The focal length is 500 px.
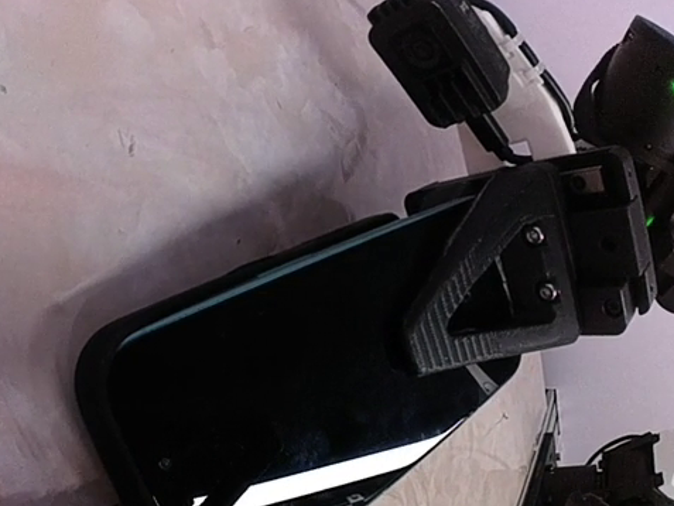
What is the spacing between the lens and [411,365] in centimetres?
13.8

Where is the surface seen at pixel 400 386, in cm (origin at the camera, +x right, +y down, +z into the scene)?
(1.8, 3.8, 13.8)

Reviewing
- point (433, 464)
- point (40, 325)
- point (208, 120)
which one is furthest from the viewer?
point (433, 464)

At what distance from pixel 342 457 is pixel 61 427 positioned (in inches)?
2.78

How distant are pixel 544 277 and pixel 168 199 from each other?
12.5cm

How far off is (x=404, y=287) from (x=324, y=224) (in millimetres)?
58

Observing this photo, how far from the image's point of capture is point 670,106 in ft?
0.596

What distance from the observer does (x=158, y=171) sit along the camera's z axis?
0.124m

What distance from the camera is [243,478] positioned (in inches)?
4.10

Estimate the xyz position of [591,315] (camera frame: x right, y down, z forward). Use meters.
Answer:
(0.094, 0.022, 0.168)

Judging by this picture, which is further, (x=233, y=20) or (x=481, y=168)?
(x=481, y=168)

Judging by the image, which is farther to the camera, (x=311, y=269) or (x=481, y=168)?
(x=481, y=168)

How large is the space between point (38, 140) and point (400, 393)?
114 millimetres

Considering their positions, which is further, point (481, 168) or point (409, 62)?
point (481, 168)

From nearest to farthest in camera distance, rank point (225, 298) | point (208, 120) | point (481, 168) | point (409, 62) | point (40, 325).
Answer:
point (40, 325) → point (225, 298) → point (208, 120) → point (409, 62) → point (481, 168)

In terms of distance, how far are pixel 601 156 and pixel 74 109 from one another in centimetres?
17.0

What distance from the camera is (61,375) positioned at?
9.0cm

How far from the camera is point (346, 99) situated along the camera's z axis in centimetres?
23.0

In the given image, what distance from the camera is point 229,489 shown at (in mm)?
101

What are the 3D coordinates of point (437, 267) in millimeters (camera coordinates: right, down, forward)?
(31, 4, 150)

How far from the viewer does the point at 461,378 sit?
15.5cm

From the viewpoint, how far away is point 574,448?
2.148 feet

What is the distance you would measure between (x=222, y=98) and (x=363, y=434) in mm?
110
